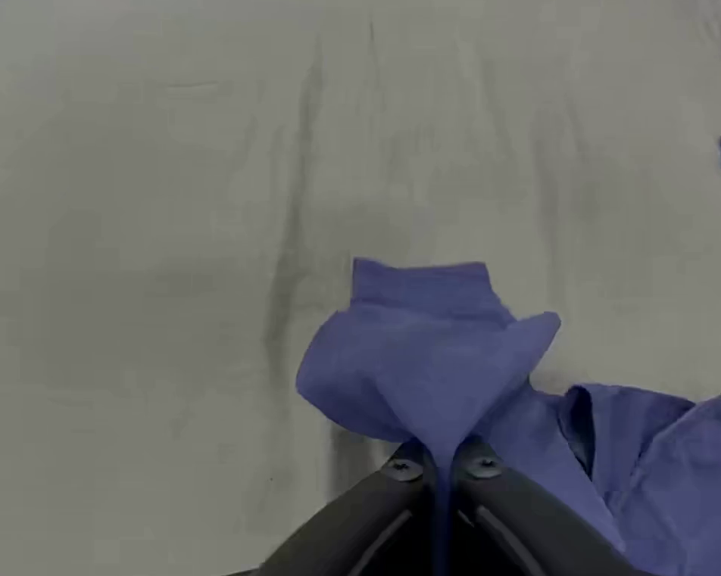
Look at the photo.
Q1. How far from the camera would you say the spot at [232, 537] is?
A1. 7.7 inches

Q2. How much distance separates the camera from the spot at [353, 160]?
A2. 12.4 inches

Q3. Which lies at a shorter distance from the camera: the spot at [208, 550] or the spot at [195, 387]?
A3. the spot at [208, 550]

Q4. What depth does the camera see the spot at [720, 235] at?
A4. 11.7 inches

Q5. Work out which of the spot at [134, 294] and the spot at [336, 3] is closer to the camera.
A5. the spot at [134, 294]

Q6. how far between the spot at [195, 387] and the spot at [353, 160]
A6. 7.6 inches

